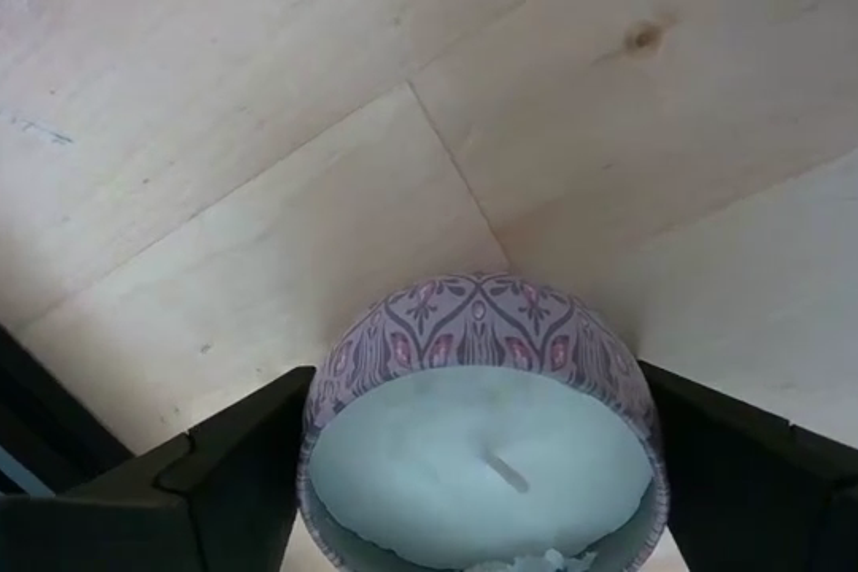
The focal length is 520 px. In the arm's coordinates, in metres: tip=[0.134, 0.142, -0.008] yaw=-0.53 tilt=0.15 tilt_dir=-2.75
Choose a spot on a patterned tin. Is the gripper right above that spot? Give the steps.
Patterned tin: at (479, 437)
Where the gripper would land: (463, 381)
Offset right in the image ≈ 0.003 m
Offset up in the image ≈ 0.005 m (measured in the arm's xy plane; from this camera angle, the point appears below the landing spot)
Image right, in the arm's axes = (cos(yaw), sin(yaw)) = (cos(-0.53), sin(-0.53)) = (0.863, -0.506)
Image up, in the arm's axes = (-sin(yaw), cos(yaw)) = (0.506, 0.863)
Move = offset right · image right + offset up · image up = 0.003 · (0.863, -0.506) + 0.005 · (0.506, 0.863) = (0.005, 0.003) m
Target = tip + move = (0.134, 0.142) + (0.005, 0.003) = (0.139, 0.145) m
Length of the move = √(0.005² + 0.003²) = 0.006 m
Lined up (within 0.02 m)? 0.006 < 0.02, so yes
